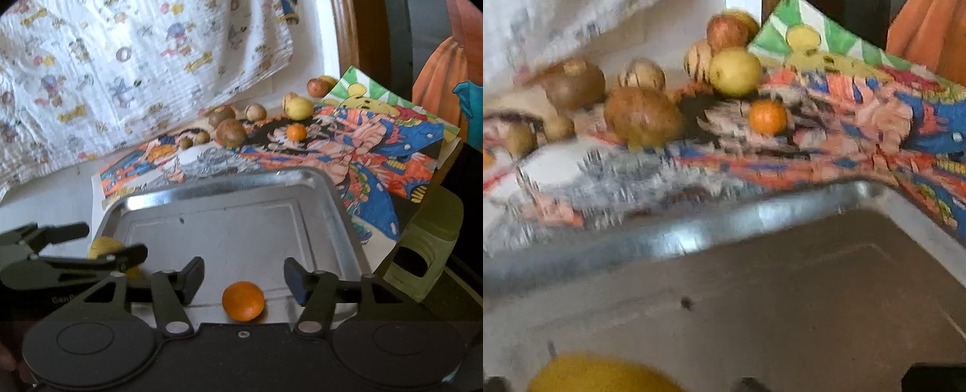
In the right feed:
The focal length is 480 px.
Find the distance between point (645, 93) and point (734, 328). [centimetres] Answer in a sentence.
I get 23.1 centimeters.
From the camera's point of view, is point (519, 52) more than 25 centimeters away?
yes
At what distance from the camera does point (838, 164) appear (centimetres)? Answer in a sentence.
Its depth is about 40.4 centimeters.
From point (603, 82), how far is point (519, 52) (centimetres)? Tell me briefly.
Around 9.3 centimeters.
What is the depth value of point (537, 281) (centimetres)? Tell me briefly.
Estimated at 22.4 centimeters.
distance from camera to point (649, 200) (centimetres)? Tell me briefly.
32.6 centimeters, roughly.
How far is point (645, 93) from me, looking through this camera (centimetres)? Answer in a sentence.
It's about 38.7 centimeters away.
